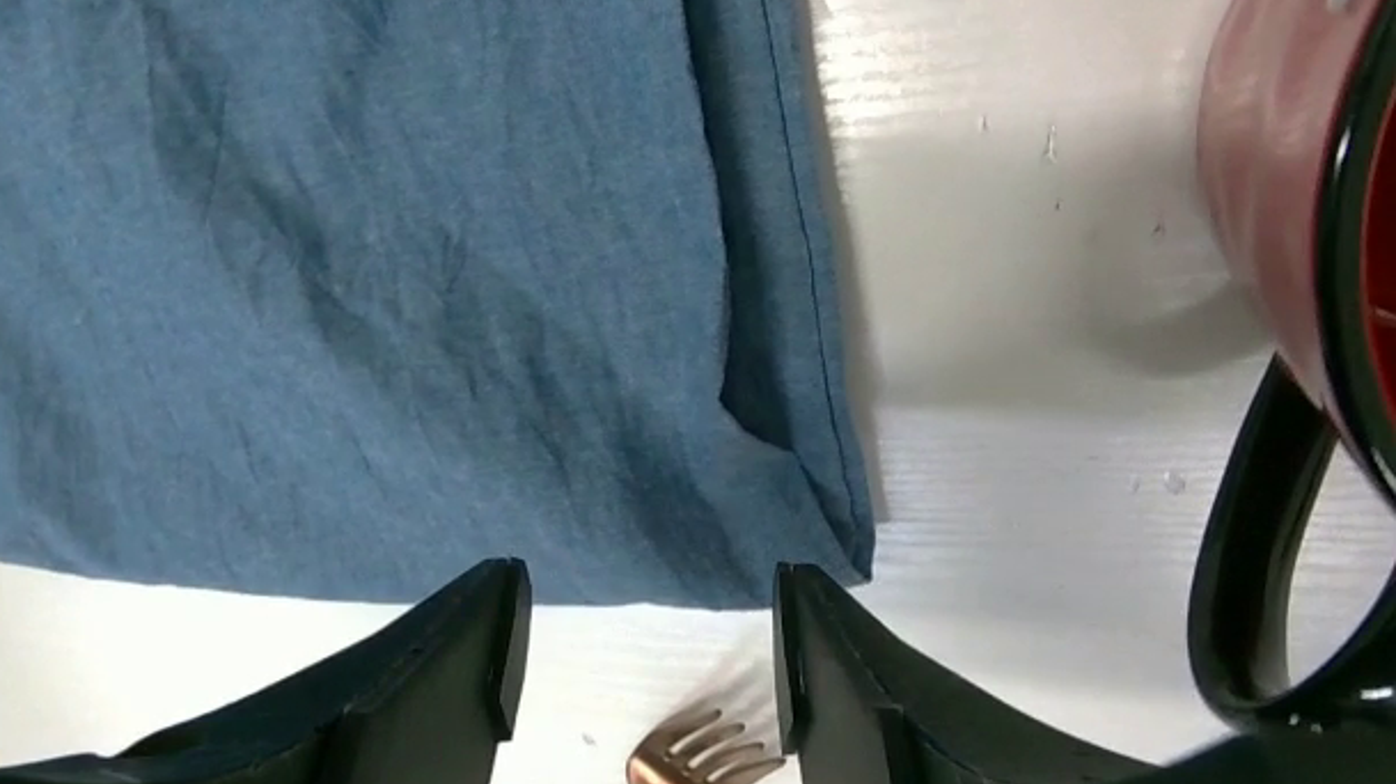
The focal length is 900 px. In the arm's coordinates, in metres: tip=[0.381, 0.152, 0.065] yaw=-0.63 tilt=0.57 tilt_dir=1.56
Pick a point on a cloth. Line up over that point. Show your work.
Cloth: at (374, 257)
Where the gripper would land: (731, 478)
Gap right in the image ~ -0.081 m
Gap up in the image ~ 0.041 m
Image right, in the arm's axes = (cos(yaw), sin(yaw)) = (cos(-0.63), sin(-0.63)) = (0.808, -0.589)
Image up, in the arm's axes = (-sin(yaw), cos(yaw)) = (0.589, 0.808)
Move = gap right * image right + gap up * image up = -0.081 * (0.808, -0.589) + 0.041 * (0.589, 0.808) = (-0.041, 0.081) m
Goal = tip + move = (0.381, 0.152) + (-0.041, 0.081) = (0.340, 0.233) m
Distance to move = sqrt((-0.041)**2 + 0.081**2) = 0.091 m
Lined up already (within 0.02 m)? 0.091 >= 0.02, so no
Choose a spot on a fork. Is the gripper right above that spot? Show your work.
Fork: at (691, 766)
Where the gripper would land: (731, 478)
Gap right in the image ~ -0.010 m
Gap up in the image ~ -0.081 m
Image right, in the arm's axes = (cos(yaw), sin(yaw)) = (cos(-0.63), sin(-0.63)) = (0.808, -0.589)
Image up, in the arm's axes = (-sin(yaw), cos(yaw)) = (0.589, 0.808)
Move = gap right * image right + gap up * image up = -0.010 * (0.808, -0.589) + (-0.081) * (0.589, 0.808) = (-0.056, -0.060) m
Goal = tip + move = (0.381, 0.152) + (-0.056, -0.060) = (0.325, 0.092) m
Distance to move = sqrt((-0.056)**2 + (-0.060)**2) = 0.082 m
Lined up (within 0.02 m)? 0.082 >= 0.02, so no
